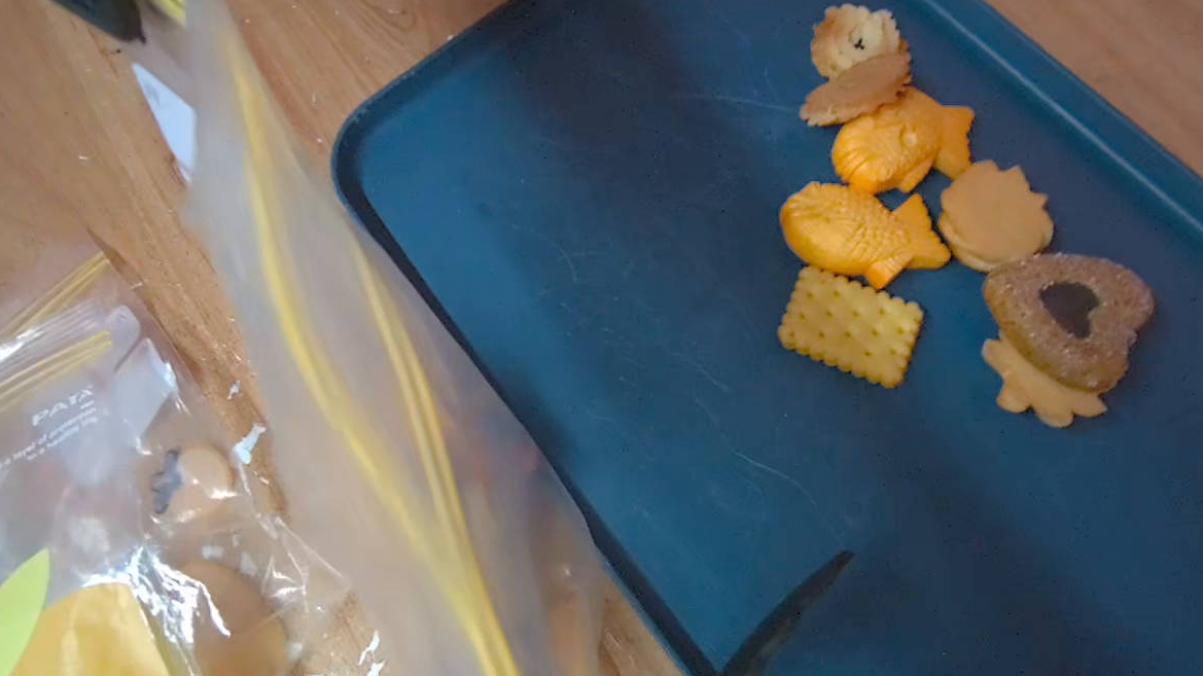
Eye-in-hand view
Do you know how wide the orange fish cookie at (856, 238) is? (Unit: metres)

0.03 metres.

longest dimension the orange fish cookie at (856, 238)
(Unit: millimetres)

65 millimetres.

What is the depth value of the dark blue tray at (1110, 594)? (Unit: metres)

0.24 metres.

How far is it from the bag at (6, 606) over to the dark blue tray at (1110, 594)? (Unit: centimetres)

37 centimetres.

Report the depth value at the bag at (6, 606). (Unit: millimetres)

226 millimetres.

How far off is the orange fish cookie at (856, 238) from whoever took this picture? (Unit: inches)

10 inches.

